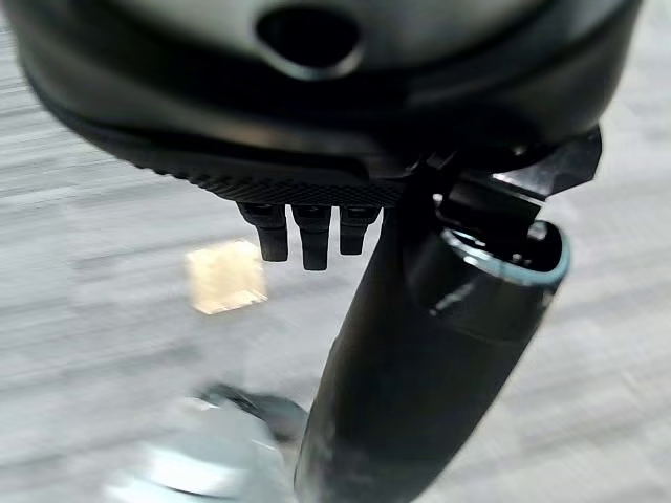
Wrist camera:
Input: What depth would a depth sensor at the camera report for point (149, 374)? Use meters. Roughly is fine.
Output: 0.55 metres.
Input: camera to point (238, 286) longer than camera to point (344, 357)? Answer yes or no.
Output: Yes.
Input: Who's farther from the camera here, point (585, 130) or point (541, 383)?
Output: Point (541, 383).
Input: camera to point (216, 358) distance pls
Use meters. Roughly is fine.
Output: 0.56 metres.
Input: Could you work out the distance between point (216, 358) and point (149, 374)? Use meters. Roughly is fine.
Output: 0.11 metres.
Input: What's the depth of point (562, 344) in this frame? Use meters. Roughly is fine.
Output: 0.61 metres.
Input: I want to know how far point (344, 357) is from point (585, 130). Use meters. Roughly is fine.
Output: 0.08 metres.
